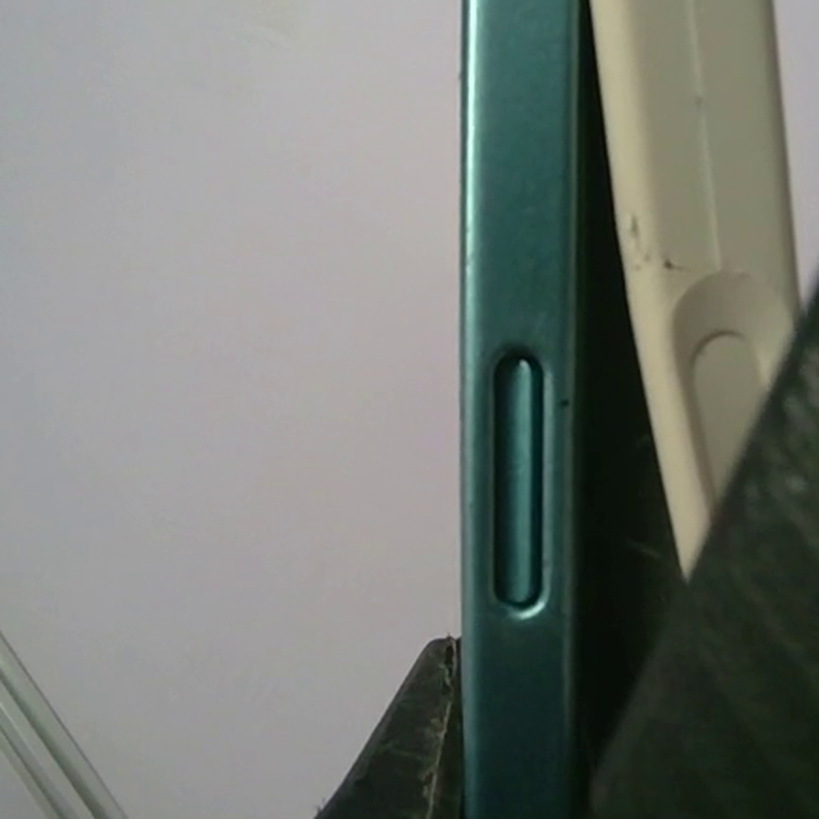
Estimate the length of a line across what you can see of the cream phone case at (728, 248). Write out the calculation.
True size ≈ 1.1 cm
Edge pixels: (623, 258), (792, 243)
Size in the image = √((792 − 623)² + (258 − 243)²) = 170 px
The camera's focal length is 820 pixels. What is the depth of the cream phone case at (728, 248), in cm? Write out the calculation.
Depth = focal length × true size ÷ size in the image = 820 × 1.1 ÷ 170 = 5.3 cm
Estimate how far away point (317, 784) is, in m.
0.540
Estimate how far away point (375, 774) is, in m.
0.062
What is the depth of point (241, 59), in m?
0.448
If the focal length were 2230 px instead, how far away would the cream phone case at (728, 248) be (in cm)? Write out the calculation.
Depth = focal length × true size ÷ size in the image = 2230 × 1.1 ÷ 170 = 14.4 cm
